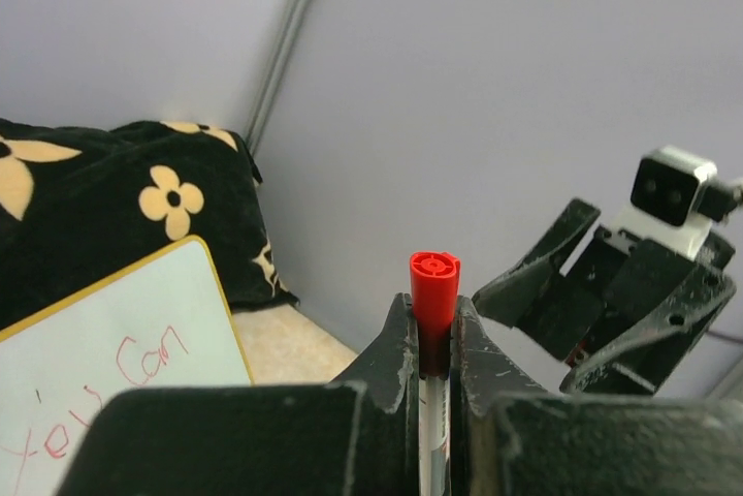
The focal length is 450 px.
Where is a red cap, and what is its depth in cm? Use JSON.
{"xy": [434, 268], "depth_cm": 11.2}
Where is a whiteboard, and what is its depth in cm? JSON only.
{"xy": [136, 333], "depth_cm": 43.6}
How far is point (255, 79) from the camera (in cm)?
89.8
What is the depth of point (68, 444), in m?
0.031
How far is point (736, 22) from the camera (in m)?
0.649
